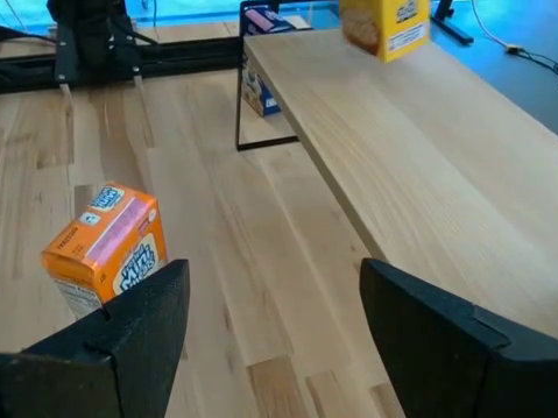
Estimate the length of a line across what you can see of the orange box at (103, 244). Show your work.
Real size: about 8.2 cm
Edge pixels: (53, 278), (158, 209)
Size in pixels = sqrt((158 - 53)^2 + (278 - 209)^2) = 126 px
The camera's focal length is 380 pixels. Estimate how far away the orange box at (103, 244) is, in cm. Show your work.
Depth = focal length * real size / size in pixels = 380 * 8.2 / 126 = 24.7 cm
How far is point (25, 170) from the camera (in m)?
0.451
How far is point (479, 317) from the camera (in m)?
0.069
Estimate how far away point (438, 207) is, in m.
0.239
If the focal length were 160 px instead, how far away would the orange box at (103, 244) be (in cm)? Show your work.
Depth = focal length * real size / size in pixels = 160 * 8.2 / 126 = 10.4 cm
